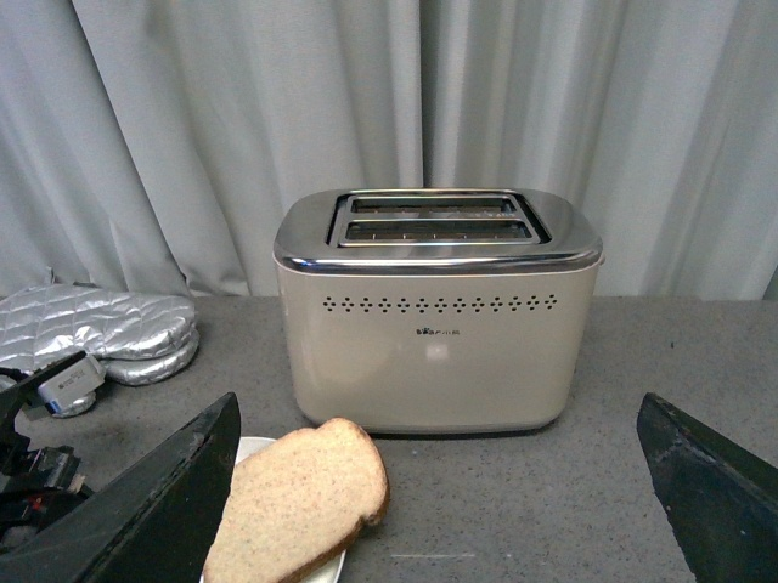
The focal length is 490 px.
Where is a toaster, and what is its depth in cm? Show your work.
Position in the image: (435, 303)
Edge pixels: (283, 310), (587, 310)
Size in pixels = 587 - 283 = 304 px
Physical size ≈ 23.3 cm
Depth = focal length · physical size / size in pixels = 490 · 23.3 / 304 = 37.6 cm
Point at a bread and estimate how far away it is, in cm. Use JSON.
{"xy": [304, 494], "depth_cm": 35.3}
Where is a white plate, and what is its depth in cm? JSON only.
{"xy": [249, 446], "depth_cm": 40.8}
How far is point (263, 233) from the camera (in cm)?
63.1
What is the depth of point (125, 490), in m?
0.070
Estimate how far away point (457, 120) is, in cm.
54.0
